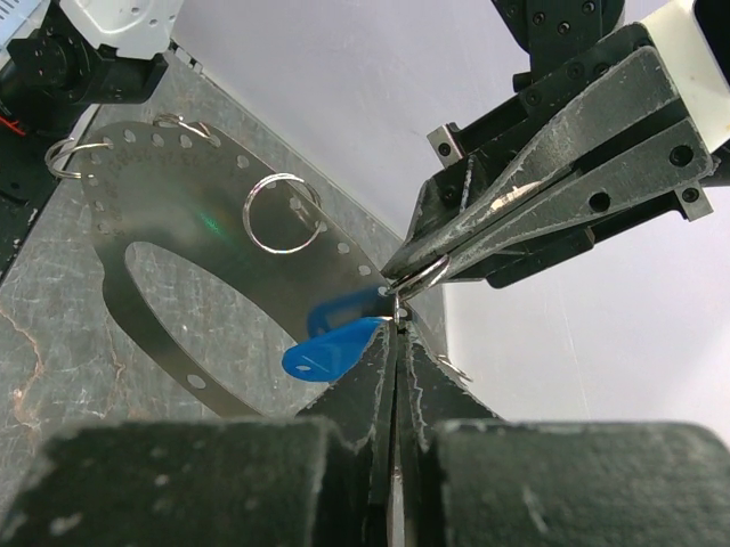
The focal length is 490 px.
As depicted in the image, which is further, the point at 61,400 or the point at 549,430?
the point at 61,400

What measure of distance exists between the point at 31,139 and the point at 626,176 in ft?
1.682

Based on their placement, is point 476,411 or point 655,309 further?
point 655,309

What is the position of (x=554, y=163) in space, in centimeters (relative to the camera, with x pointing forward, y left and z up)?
(16.7, -6.7, 3.8)

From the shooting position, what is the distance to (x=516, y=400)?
0.864 meters

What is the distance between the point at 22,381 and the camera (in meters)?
0.410

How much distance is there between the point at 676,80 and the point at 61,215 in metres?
0.506

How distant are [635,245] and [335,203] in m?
0.541

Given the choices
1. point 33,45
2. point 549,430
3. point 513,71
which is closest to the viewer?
point 549,430

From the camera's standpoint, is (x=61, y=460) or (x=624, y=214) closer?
(x=61, y=460)

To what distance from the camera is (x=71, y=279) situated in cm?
46.8

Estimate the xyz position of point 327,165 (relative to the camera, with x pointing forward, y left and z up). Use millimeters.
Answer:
(882, 63, 191)

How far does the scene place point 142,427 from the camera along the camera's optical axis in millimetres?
35

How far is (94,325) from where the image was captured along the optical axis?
1.539 ft

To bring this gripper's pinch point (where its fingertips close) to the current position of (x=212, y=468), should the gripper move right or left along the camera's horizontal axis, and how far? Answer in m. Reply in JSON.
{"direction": "left", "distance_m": 0.020}

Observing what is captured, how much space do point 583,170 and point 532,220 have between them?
28 millimetres

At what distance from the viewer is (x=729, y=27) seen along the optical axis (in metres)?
0.157

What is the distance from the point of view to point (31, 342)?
0.425 m

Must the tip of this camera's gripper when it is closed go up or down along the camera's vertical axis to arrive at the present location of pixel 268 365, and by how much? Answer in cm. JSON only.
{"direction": "down", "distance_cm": 9.4}

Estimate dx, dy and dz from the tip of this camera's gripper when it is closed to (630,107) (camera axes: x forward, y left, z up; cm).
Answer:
(1.5, -8.2, 7.5)

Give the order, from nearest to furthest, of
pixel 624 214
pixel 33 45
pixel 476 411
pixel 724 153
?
pixel 476 411
pixel 624 214
pixel 724 153
pixel 33 45

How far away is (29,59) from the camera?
16.32 inches

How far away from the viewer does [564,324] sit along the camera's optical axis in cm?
87.1

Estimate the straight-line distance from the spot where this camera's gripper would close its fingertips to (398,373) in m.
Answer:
0.047

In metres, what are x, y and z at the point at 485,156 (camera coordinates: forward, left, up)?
(0.203, -0.051, 0.049)

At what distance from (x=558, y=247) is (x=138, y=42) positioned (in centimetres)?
38.1

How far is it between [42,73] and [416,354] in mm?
443
